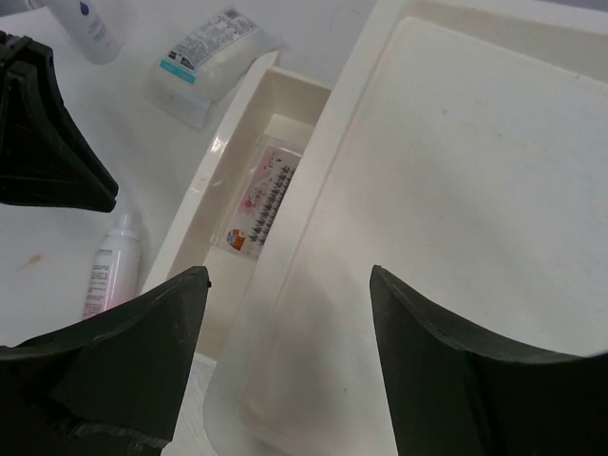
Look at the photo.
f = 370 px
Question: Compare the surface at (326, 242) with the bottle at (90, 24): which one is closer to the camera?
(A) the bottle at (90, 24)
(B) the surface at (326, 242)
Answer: (B)

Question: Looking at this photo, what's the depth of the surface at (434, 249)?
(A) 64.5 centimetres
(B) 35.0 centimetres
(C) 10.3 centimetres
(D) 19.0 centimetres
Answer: (D)

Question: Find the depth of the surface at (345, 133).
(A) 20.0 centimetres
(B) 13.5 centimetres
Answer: (A)

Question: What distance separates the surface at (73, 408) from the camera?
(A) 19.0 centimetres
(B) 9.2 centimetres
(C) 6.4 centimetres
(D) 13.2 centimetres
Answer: (C)

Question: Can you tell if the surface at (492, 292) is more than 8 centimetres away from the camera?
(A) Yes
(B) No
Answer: (A)

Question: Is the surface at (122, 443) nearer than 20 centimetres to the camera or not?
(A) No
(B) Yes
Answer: (B)

